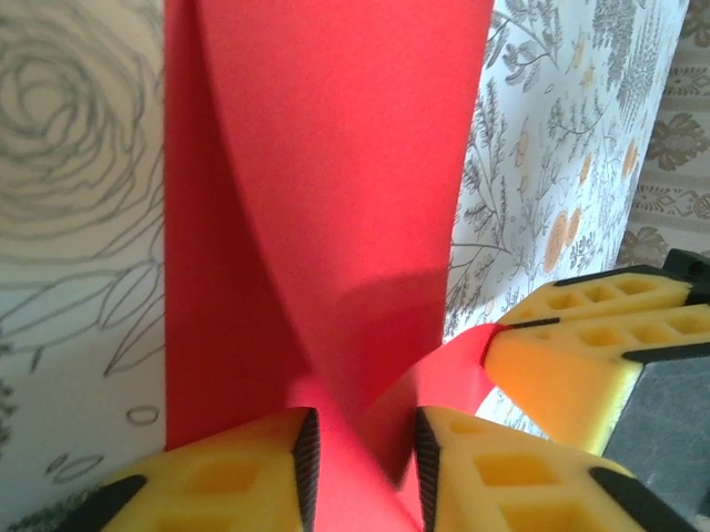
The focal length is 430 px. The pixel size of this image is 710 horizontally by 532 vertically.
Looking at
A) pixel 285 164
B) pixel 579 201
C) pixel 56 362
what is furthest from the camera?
pixel 579 201

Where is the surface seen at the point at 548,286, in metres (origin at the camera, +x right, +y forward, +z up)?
(0.067, 0.153, -0.007)

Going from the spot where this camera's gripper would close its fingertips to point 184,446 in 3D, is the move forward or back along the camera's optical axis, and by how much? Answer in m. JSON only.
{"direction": "back", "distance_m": 0.018}

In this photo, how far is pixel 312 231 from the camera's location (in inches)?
3.45

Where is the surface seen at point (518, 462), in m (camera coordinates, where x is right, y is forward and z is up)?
(0.026, 0.070, -0.032)

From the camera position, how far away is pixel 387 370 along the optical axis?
0.120 meters

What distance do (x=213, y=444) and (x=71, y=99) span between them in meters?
0.056

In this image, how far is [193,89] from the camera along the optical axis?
0.061m

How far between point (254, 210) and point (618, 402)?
10.0 cm

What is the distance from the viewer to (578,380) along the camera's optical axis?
113mm

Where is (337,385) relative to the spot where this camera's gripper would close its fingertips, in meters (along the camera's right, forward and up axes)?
(-0.007, 0.010, 0.006)

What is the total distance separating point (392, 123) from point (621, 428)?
3.80 inches

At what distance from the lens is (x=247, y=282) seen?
0.078m

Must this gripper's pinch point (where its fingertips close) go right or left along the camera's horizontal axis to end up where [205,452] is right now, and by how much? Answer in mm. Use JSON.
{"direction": "left", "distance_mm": 27}

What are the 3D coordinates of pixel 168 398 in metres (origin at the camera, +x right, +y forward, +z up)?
(-0.031, 0.071, -0.022)

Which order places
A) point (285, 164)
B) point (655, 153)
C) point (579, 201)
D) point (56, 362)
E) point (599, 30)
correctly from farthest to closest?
point (655, 153) → point (579, 201) → point (599, 30) → point (285, 164) → point (56, 362)

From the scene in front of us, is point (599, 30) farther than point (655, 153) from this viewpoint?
No

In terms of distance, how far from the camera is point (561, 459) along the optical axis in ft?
0.216

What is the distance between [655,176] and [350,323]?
0.577m

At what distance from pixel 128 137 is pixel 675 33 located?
56.2 centimetres

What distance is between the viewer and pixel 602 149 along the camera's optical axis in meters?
0.301

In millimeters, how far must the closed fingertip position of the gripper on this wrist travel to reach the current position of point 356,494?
37

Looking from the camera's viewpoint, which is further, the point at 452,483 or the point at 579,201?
the point at 579,201

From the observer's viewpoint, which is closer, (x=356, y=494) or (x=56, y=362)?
(x=56, y=362)

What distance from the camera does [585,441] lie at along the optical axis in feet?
0.374

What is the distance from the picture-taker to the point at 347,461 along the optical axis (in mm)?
112
